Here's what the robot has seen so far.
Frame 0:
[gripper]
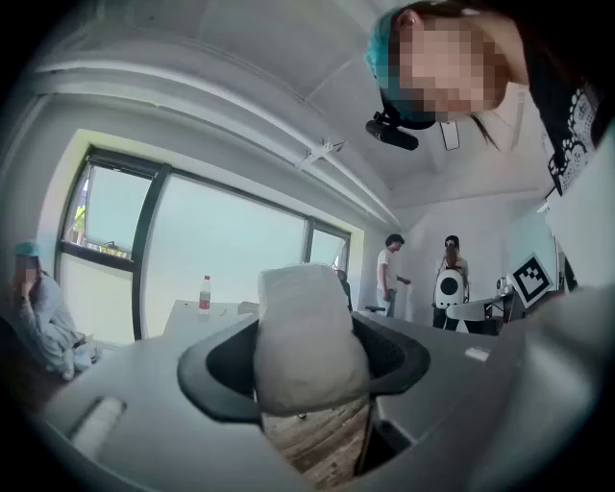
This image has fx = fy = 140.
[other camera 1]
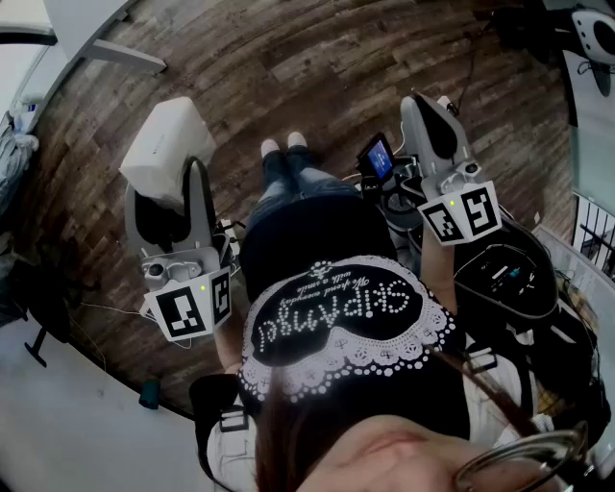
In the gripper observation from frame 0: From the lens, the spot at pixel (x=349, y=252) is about 7.8 feet away.
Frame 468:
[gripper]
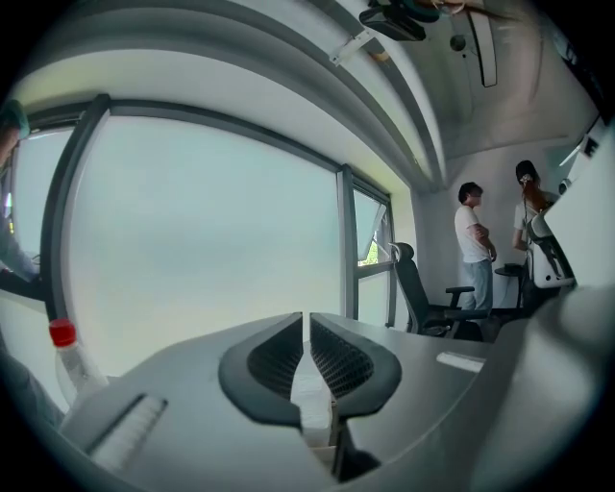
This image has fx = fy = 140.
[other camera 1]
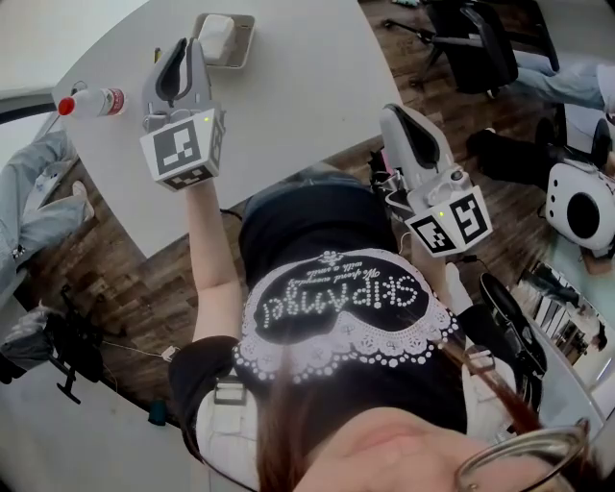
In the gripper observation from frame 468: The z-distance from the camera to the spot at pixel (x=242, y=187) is 2.2 feet.
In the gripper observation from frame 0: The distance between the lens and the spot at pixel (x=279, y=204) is 5.3 feet.
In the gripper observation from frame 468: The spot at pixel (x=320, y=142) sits 2.8 feet from the camera.
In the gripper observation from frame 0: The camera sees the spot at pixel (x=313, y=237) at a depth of 6.9 feet.
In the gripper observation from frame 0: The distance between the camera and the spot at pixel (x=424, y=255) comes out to 7.3 feet.
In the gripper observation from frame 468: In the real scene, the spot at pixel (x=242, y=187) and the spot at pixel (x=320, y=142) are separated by 1.9 feet, point to point.
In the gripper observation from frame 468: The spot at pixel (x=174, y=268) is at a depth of 1.5 feet.
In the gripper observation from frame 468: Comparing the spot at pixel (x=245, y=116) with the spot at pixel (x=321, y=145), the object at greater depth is the spot at pixel (x=321, y=145).
